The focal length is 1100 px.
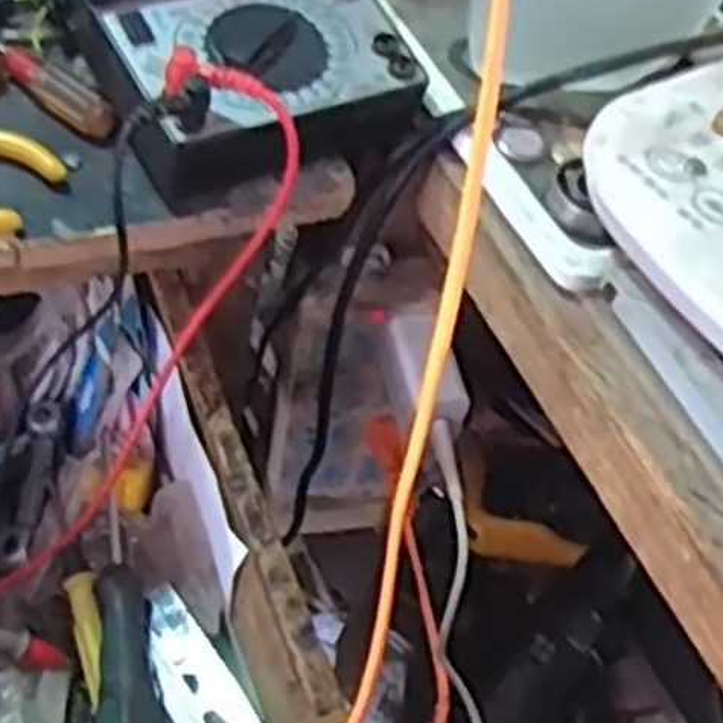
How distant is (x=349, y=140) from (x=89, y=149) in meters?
0.106

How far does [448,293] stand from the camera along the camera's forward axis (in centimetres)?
35.4

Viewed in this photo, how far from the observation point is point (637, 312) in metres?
0.393

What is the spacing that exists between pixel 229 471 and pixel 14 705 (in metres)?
0.141

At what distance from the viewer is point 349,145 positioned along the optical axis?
17.83 inches

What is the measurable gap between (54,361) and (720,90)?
310mm

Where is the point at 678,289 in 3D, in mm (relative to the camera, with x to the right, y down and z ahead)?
(95, -23, 361)

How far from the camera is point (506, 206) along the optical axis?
412 millimetres

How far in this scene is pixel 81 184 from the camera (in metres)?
0.404

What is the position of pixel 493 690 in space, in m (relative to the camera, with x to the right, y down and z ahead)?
(0.072, 0.187, 0.654)

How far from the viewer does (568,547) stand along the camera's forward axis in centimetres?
71.3

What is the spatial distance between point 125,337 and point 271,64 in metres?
0.151

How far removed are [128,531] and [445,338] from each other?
21.5cm

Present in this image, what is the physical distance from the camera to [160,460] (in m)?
0.521

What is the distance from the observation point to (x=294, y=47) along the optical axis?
1.335 ft

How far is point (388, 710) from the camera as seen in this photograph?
2.286 feet

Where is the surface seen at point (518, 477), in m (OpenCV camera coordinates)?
(0.099, 0.076, 0.755)
